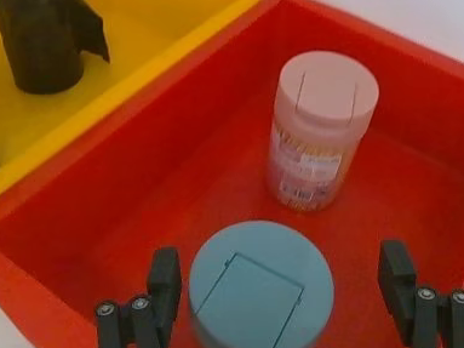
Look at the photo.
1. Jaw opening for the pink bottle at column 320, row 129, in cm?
4.5 cm.
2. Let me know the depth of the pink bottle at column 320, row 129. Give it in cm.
22.4 cm.
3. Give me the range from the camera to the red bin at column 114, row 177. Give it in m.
0.235 m.
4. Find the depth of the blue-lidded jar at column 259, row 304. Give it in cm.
15.6 cm.
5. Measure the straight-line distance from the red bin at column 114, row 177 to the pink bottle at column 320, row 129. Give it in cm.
10.4 cm.
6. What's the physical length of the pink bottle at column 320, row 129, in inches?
3.5 in.
